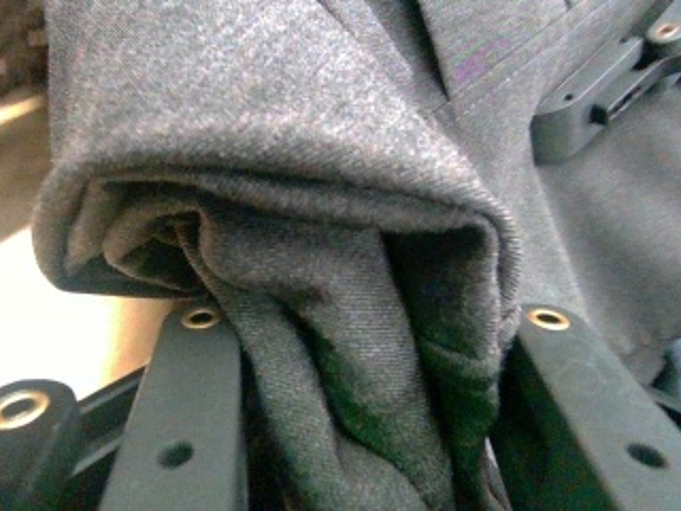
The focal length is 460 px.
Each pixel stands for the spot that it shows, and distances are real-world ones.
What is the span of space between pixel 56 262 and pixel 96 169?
2.6 centimetres

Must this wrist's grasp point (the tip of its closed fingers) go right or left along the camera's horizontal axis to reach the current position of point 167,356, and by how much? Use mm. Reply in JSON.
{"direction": "left", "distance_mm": 31}

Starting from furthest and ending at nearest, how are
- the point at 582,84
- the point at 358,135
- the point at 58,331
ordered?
1. the point at 582,84
2. the point at 58,331
3. the point at 358,135

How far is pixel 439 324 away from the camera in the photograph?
0.07 m

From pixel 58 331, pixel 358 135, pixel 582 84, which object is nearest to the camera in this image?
pixel 358 135

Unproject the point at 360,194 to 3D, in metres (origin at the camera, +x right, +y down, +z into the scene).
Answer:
(0.003, -0.008, 0.061)

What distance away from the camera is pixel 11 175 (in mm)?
122

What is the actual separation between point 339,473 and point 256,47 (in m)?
0.06

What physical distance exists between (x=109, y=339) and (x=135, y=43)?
0.246ft

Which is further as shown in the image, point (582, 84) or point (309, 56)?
point (582, 84)

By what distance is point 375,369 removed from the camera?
0.07 m

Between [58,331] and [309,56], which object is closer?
[309,56]

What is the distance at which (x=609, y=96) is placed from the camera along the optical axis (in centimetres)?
13.9

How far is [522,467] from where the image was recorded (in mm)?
70

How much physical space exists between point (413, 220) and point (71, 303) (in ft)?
0.32

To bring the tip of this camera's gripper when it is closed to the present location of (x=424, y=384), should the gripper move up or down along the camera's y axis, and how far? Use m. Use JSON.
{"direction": "down", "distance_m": 0.018}

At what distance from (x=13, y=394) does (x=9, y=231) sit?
7.5cm

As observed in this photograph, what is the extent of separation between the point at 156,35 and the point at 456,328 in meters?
0.06

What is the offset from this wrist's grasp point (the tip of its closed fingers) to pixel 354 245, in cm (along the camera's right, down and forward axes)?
(-0.3, -0.3, -4.5)

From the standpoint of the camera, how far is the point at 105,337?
11.5cm

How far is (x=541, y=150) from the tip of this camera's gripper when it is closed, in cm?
8.2

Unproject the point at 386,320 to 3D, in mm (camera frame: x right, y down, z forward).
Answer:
(7, 10, 70)

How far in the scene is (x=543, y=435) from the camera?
6.3 centimetres

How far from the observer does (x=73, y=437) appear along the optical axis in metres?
0.06

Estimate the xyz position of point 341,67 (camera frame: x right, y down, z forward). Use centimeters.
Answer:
(0.0, -2.7, 6.7)

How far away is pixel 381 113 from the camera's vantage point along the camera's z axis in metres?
0.06

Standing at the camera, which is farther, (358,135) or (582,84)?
(582,84)
